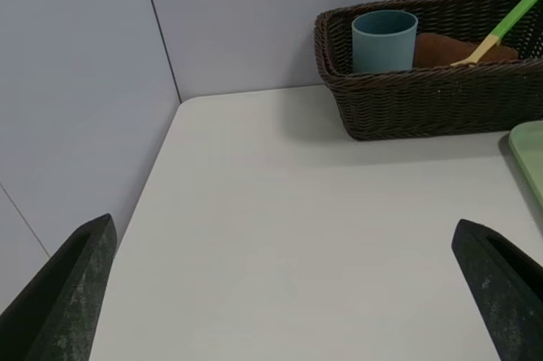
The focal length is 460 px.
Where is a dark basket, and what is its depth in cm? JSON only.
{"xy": [436, 101], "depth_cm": 48.9}
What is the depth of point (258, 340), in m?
0.375
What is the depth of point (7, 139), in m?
0.364
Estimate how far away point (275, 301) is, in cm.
40.0
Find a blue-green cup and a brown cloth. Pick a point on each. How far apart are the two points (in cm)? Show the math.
Blue-green cup: pixel (382, 55), depth ≈ 49.6 cm
Brown cloth: pixel (441, 50), depth ≈ 53.1 cm
Gap across the image ≈ 8.3 cm
Depth gap = 53.1 − 49.6 = 3.5 cm
Distance = √(gap across the image² + depth gap²) = √(8.3² + 3.5²) = 9.0 cm
